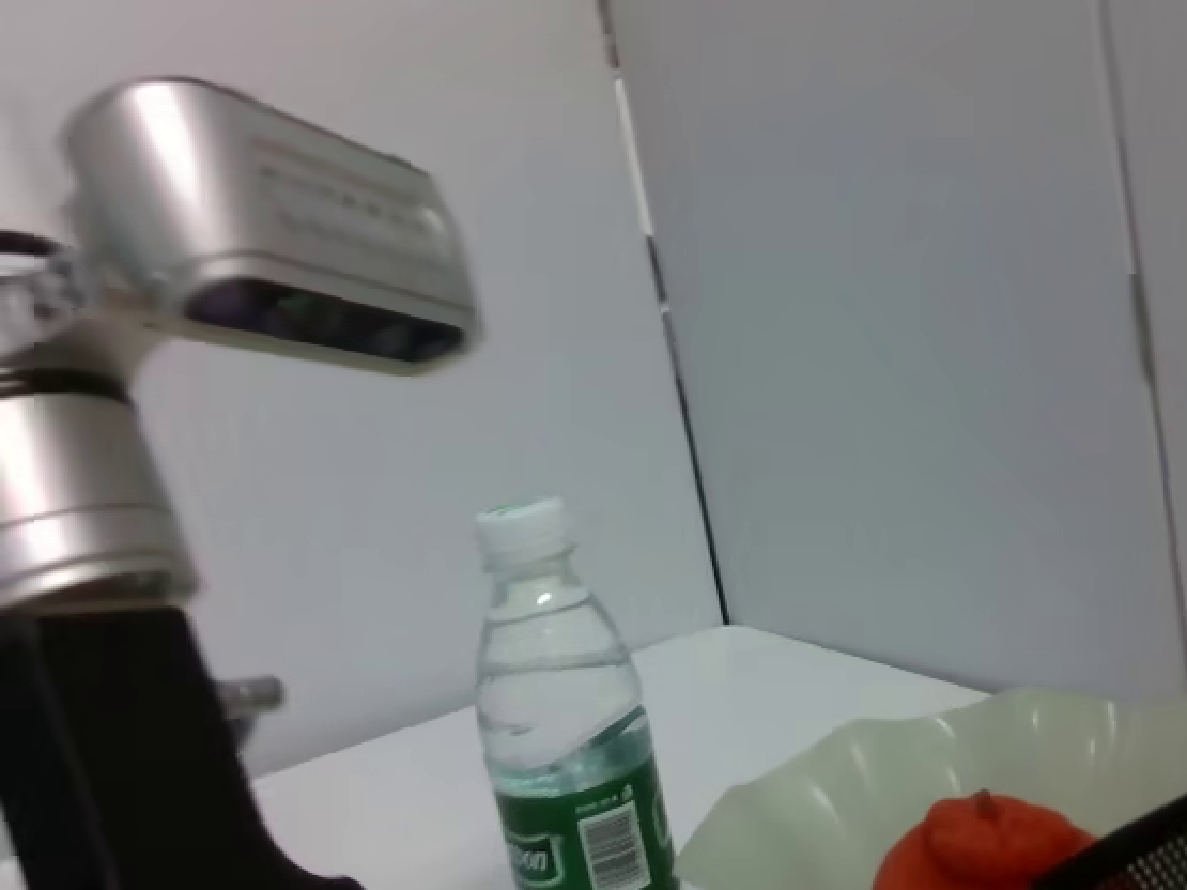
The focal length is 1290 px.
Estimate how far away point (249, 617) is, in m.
0.806
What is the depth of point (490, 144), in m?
0.842
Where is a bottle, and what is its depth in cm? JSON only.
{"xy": [567, 758], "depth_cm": 44.7}
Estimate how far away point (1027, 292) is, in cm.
60.6
